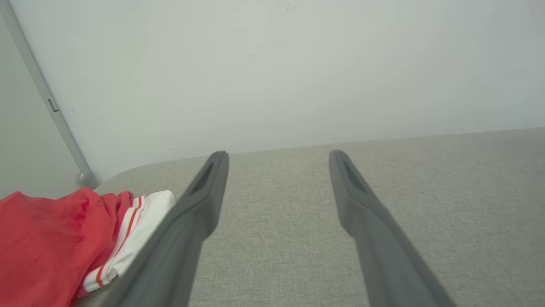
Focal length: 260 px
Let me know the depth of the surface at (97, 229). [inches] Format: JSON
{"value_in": 11.6}
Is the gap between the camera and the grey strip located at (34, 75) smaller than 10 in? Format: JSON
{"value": false}
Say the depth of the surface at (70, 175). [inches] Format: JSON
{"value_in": 28.5}
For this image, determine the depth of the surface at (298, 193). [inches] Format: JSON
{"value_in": 13.8}
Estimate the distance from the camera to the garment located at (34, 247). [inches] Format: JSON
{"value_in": 9.5}
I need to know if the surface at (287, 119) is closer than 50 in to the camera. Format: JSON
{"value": true}
